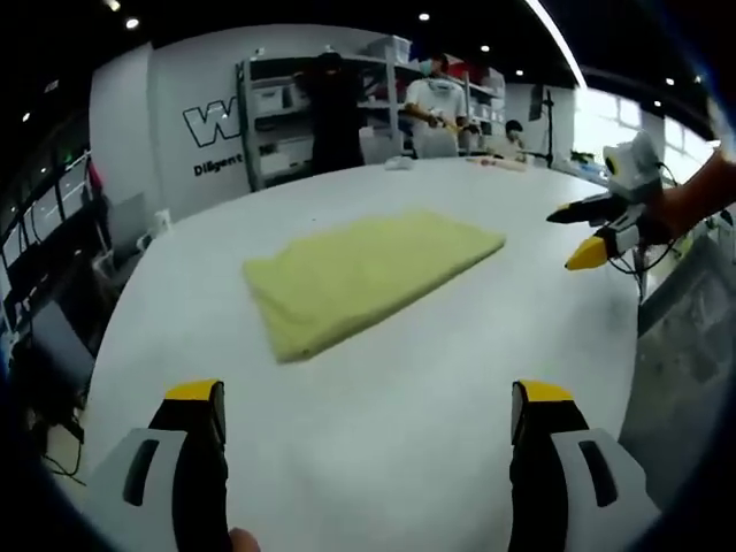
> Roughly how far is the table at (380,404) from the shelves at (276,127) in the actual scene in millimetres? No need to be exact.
2814
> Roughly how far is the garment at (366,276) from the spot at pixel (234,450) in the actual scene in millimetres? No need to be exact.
229
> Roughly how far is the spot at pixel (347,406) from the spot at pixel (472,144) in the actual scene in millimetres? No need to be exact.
4072
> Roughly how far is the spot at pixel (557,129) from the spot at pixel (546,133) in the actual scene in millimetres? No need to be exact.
2563
